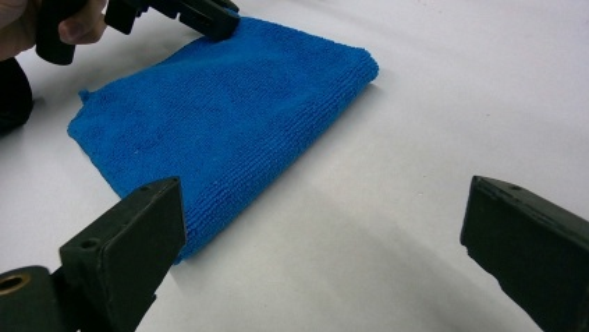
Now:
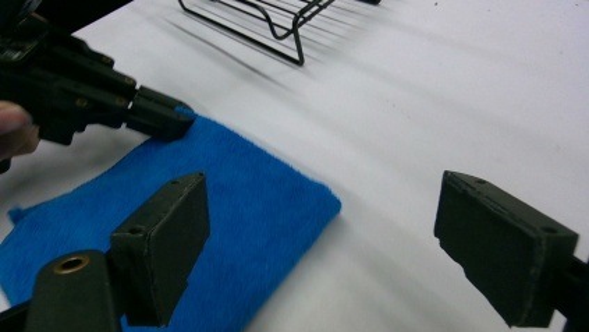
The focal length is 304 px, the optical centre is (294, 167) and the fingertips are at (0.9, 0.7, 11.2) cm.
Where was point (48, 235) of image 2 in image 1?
[116, 104]
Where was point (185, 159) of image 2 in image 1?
[233, 51]
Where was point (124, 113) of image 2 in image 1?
[180, 1]
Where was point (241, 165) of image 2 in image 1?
[286, 47]
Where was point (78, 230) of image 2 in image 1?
[143, 97]
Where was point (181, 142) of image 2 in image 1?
[229, 40]
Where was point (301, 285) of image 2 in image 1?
[336, 142]
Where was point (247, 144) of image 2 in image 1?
[289, 31]
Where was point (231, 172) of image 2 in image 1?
[277, 53]
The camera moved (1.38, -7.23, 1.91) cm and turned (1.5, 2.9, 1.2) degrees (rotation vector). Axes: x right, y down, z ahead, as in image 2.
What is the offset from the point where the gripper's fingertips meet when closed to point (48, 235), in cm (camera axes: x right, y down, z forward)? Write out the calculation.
Match in image 1: (116, 104)
Lens distortion: small
With the camera's turn undone = (116, 104) rotated by (-1.5, -2.9, -1.2) degrees = (94, 114)
Disparity in y = 114 - 235 = -121 px
Pixels from centre = 114 - 167 = -53 px
Depth = (focal length * move down - pixels from centre * move ahead) / disparity = (304 * (-7.23) - (-53) * 1.91) / (-121) = (-2197.92 - (-101.23)) / (-121) = -2096.69 / (-121) = 17.3 cm
Right of the camera ≈ -14.2 cm
Down from the camera ≈ 3.9 cm
From the fingertips = (right, down, depth) - fingertips = (-14.2, 3.9, 17.3) - (0.9, 0.7, 11.2) = (-15.1, 3.2, 6.1) cm
Between the fingers? no
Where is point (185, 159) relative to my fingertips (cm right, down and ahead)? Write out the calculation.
Match in image 1: (233, 51)
Lens distortion: small
With the camera's turn undone = (233, 51) rotated by (-1.5, -2.9, -1.2) degrees = (215, 60)
Disparity in y = 60 - 159 = -99 px
Pixels from centre = 60 - 167 = -107 px
Depth = (focal length * move down - pixels from centre * move ahead) / disparity = (304 * (-7.23) - (-107) * 1.91) / (-99) = (-2197.92 - (-204.37)) / (-99) = -1993.55 / (-99) = 20.1 cm
Right of the camera = (x - centre x) * depth / focal length = (185 - 294) * 20.1 / 304 = -7.2 cm
Down from the camera = (y - centre y) * depth / focal length = (159 - 167) * 20.1 / 304 = -0.5 cm
From the fingertips = (right, down, depth) - fingertips = (-7.2, -0.5, 20.1) - (0.9, 0.7, 11.2) = (-8.1, -1.2, 8.9) cm
Between the fingers? no
